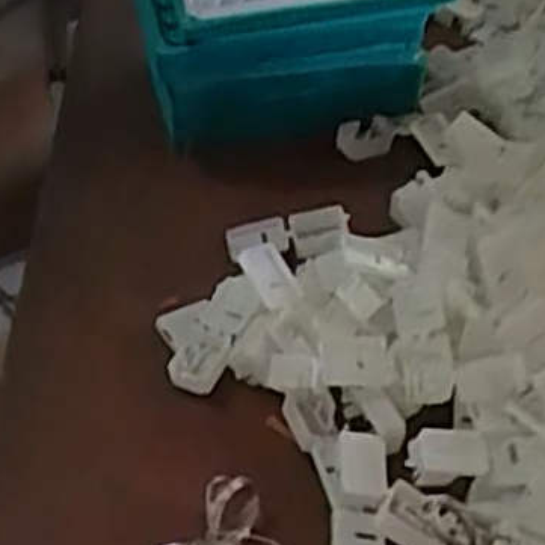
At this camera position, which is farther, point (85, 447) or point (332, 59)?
point (332, 59)

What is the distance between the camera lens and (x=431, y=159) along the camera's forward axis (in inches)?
20.45

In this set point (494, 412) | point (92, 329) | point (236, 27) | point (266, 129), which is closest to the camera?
point (494, 412)

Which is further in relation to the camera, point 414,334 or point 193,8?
point 193,8

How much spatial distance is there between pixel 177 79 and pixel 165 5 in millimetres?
37

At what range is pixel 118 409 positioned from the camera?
0.415 m

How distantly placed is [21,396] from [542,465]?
208 millimetres

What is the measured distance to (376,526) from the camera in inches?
14.48

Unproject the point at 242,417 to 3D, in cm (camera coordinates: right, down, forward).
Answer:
(-1.2, 5.9, 41.1)

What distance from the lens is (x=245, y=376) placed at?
41.5cm

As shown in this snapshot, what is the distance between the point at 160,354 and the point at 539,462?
16.1 cm

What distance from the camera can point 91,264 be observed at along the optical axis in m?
0.478

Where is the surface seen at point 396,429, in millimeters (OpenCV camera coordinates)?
(47, 60, 393)

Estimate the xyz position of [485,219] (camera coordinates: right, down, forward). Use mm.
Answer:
(94, -23, 466)

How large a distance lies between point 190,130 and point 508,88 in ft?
0.562

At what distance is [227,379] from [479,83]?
0.243m

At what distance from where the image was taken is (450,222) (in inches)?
18.30

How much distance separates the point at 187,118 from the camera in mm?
538

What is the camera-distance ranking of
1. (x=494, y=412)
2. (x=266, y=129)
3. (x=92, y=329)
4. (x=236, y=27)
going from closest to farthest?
(x=494, y=412)
(x=92, y=329)
(x=236, y=27)
(x=266, y=129)

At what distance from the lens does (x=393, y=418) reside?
39.4 cm

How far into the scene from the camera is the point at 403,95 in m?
0.560

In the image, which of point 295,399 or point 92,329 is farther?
point 92,329

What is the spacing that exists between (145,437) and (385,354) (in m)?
0.102
